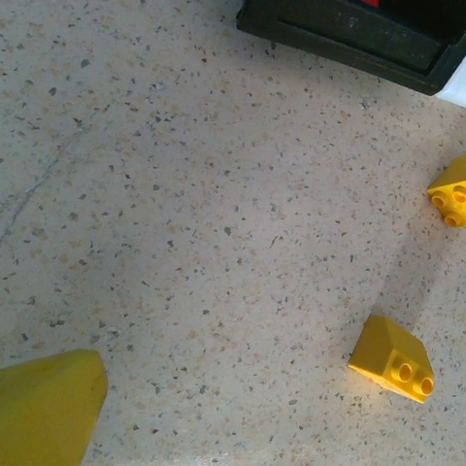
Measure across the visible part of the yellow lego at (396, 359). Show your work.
Real size ≈ 4.2 cm
Edge pixels: (359, 337), (433, 381)
Size in the image = sqrt((433 - 359)^2 + (381 - 337)^2) = 86 px
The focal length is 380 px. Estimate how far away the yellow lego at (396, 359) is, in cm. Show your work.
Depth = focal length * real size / size in the image = 380 * 4.2 / 86 = 18.6 cm
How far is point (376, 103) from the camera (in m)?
0.23
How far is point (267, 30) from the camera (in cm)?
17.1
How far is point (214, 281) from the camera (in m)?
0.18
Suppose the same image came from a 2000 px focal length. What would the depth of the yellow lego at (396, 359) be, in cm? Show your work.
Depth = focal length * real size / size in the image = 2000 * 4.2 / 86 = 97.7 cm
